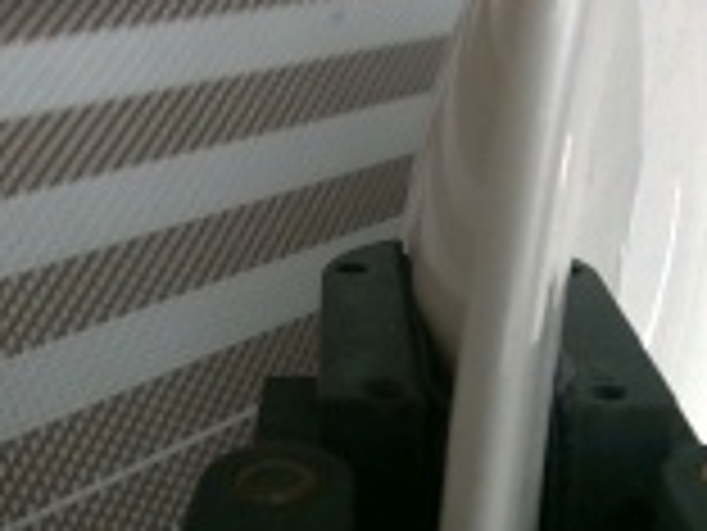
> How far into the scene is the plate at (677, 61), counting from the camera? Round it.
About 17 cm.
> Report the depth value at the surface at (142, 79). Round it.
The surface at (142, 79) sits about 16 cm away.
> camera to the surface at (24, 102) distance pls
Round it.
Its depth is about 15 cm.
> Find the depth of the surface at (287, 247). Round it.
The camera is 18 cm from the surface at (287, 247).
